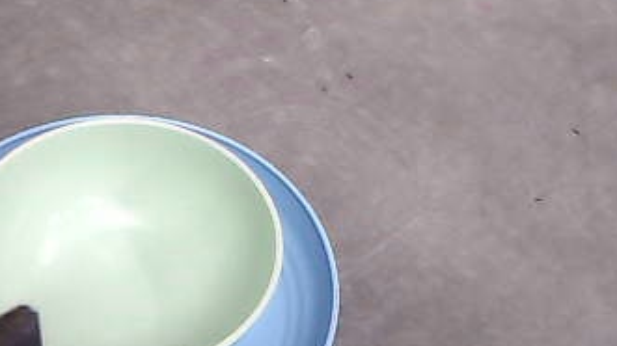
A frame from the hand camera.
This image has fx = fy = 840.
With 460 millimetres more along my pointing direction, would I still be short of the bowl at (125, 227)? no
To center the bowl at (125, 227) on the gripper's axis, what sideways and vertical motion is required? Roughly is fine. Go 0.12 metres left and 0.13 metres down.
